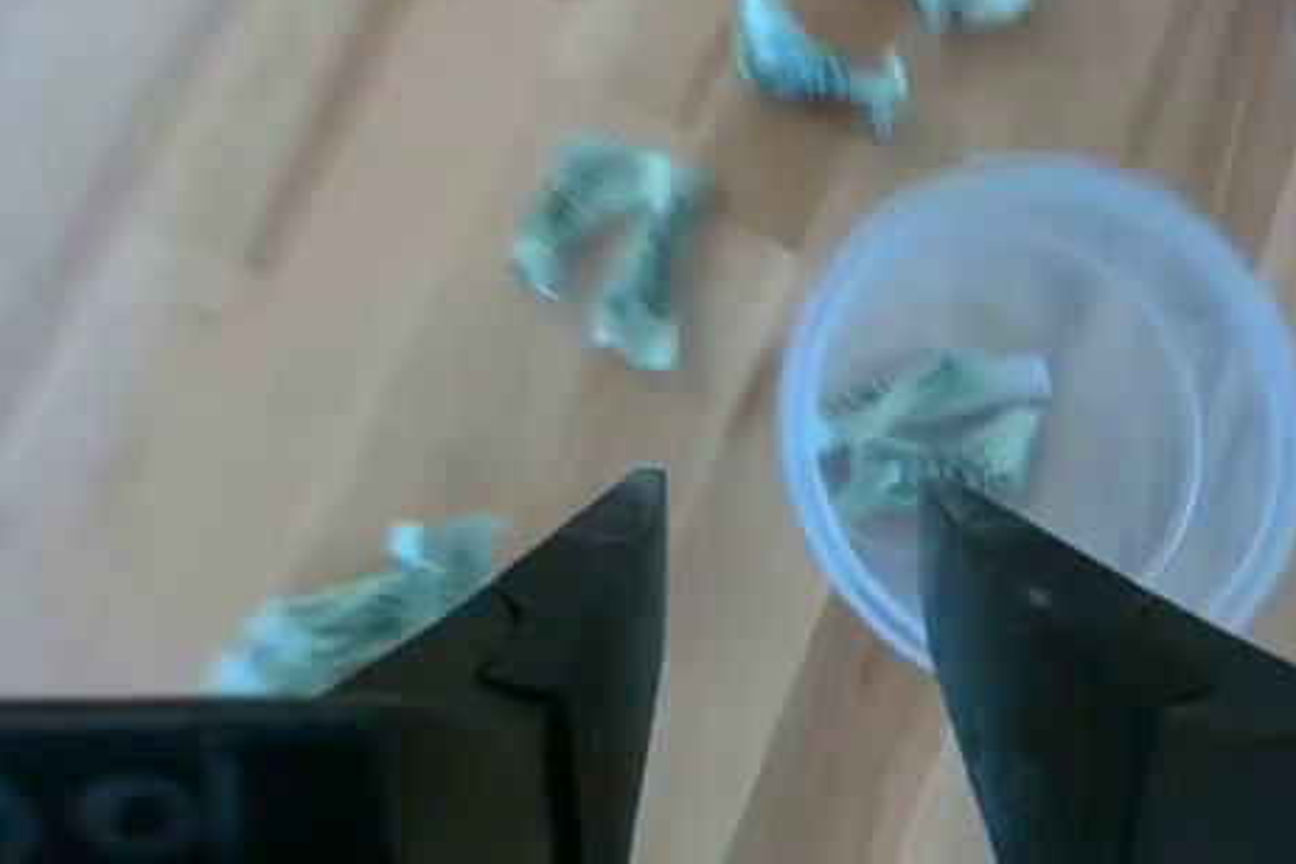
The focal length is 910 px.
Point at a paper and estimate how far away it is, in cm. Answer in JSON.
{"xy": [792, 65], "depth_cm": 26.6}
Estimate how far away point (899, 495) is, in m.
0.24
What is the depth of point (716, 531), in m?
0.25
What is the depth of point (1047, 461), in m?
0.26
